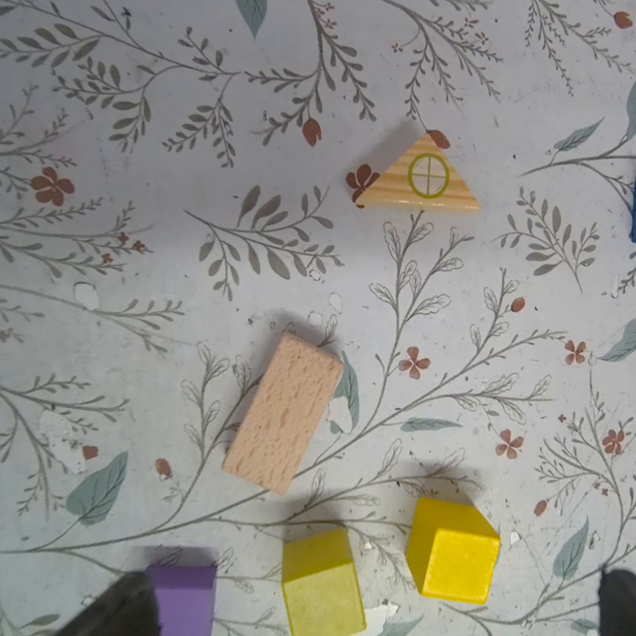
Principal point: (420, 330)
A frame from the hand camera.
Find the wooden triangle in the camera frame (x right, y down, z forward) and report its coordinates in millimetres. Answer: (15, -63, 204)
